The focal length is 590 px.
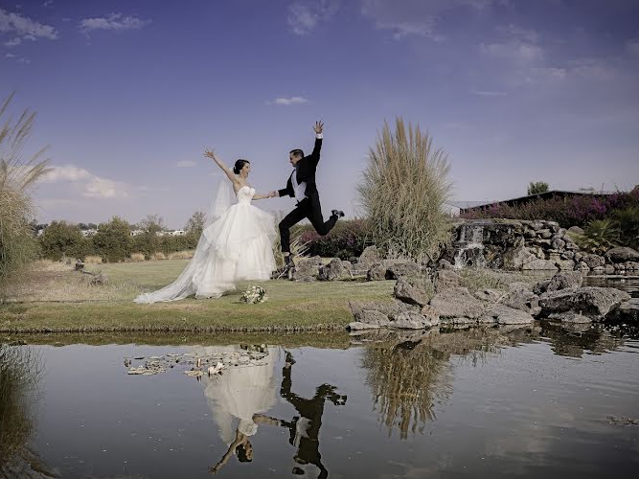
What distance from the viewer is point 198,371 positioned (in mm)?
6931

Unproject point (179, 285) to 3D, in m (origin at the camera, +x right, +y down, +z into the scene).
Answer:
(-2.87, 0.95, 11.96)

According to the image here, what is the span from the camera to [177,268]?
2028cm

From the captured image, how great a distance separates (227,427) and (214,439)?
286 millimetres

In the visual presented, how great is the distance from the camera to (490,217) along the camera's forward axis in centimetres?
2805

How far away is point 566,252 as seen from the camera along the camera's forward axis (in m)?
23.6

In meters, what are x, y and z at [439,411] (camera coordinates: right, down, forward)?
(1.12, 1.61, 5.59)

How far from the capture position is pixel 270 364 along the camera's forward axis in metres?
7.41

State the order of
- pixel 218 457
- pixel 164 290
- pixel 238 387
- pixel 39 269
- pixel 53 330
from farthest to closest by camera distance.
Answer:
pixel 39 269, pixel 164 290, pixel 53 330, pixel 238 387, pixel 218 457

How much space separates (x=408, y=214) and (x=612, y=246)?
38.8ft

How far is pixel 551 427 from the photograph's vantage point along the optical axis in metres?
5.15

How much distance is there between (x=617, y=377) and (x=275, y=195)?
6.09m

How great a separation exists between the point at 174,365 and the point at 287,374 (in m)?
1.50

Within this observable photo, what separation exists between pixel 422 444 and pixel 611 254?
20796 millimetres

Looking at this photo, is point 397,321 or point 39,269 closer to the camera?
point 397,321

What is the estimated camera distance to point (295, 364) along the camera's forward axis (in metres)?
7.47

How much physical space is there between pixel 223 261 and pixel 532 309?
6.20 m

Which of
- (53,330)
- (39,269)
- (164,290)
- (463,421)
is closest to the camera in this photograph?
(463,421)

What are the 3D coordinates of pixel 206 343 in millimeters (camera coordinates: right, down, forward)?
(-1713, 1574, 8844)

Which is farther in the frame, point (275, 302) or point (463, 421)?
point (275, 302)

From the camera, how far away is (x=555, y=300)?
38.5ft

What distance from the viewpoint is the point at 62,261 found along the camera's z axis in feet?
81.2

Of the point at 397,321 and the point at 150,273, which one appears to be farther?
the point at 150,273
